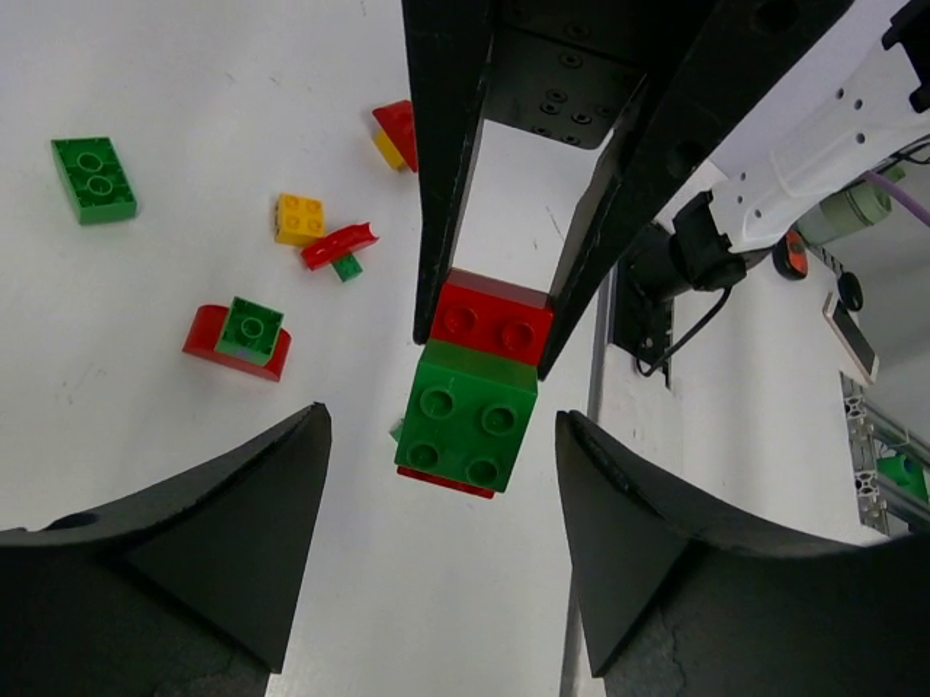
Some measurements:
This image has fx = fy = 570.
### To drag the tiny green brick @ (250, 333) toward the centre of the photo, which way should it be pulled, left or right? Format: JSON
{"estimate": "right"}

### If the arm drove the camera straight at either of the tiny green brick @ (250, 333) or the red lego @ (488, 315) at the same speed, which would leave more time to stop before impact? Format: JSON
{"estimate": "the tiny green brick"}

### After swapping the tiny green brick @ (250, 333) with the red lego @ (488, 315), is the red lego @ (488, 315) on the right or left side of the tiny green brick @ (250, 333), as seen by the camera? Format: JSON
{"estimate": "left"}

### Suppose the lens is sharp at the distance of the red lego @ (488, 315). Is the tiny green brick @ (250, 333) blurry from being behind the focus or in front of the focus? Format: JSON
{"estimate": "behind the focus"}

